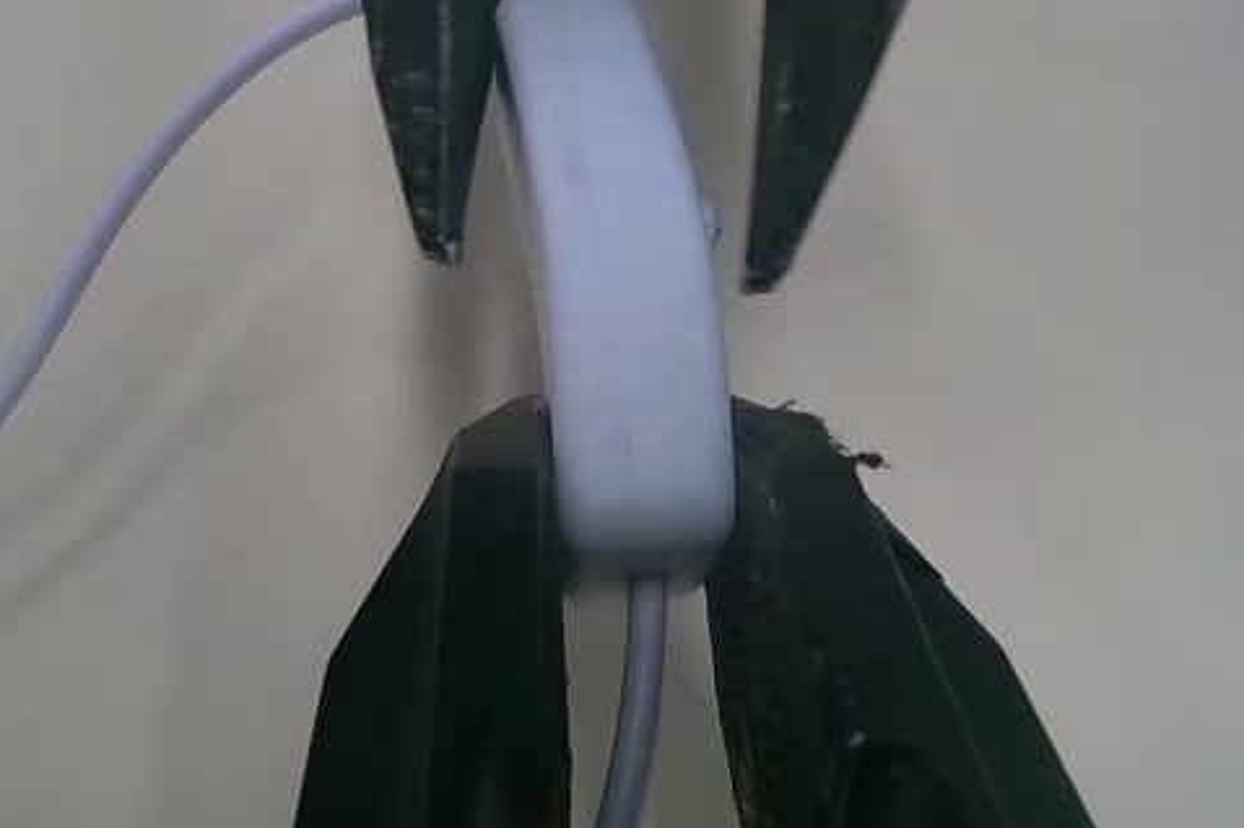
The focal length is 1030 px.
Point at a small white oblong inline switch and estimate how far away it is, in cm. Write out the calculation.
Pixel: (598, 157)
Endpoints: (536, 298), (709, 273)
Size in pixels = sqrt((709 - 536)^2 + (298 - 273)^2) = 175 px
Physical size: about 1.3 cm
Depth = focal length * physical size / size in pixels = 1030 * 1.3 / 175 = 7.7 cm
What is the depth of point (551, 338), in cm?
7.9
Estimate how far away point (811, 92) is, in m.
0.08
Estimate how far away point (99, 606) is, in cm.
15.8
